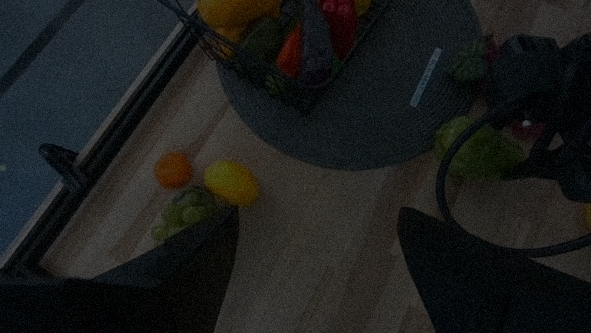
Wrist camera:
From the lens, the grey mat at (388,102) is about 39 cm away.
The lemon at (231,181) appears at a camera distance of 33 cm.
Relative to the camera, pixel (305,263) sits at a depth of 35 cm.
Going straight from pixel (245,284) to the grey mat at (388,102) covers 29 cm.
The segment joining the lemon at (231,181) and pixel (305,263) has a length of 13 cm.
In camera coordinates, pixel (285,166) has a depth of 38 cm.
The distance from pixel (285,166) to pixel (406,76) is 20 cm.
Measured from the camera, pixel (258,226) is 36 cm away.
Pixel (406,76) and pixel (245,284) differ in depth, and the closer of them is pixel (245,284).
